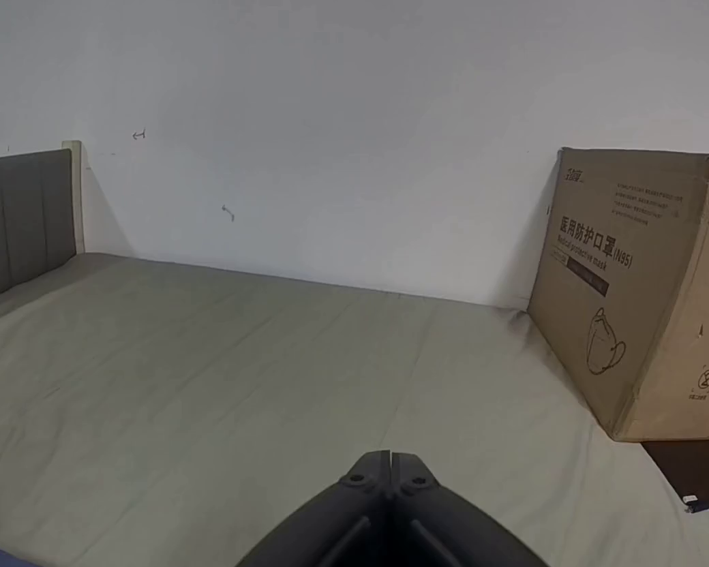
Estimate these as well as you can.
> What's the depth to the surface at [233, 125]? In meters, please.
I'd say 1.023 meters.
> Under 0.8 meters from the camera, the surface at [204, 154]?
no
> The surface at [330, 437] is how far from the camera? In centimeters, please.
The depth is 51.3 centimeters.
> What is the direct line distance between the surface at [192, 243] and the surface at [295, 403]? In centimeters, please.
~77.3 centimeters
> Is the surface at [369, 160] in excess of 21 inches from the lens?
yes
